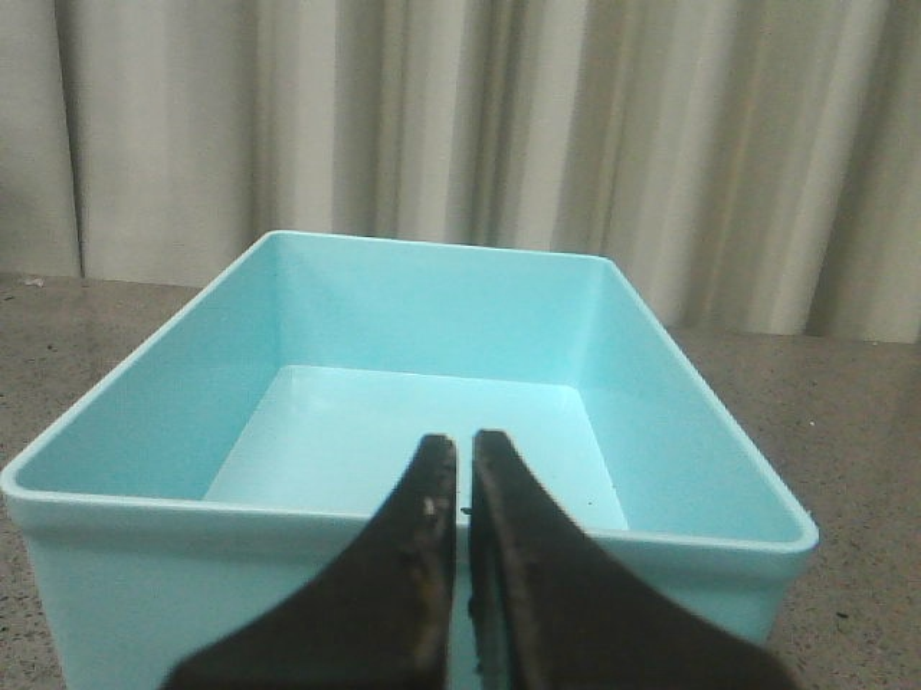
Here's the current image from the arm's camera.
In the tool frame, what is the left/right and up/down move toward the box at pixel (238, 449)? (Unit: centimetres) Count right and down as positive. [-12.5, 14.4]
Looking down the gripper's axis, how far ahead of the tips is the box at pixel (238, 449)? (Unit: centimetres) 26.2
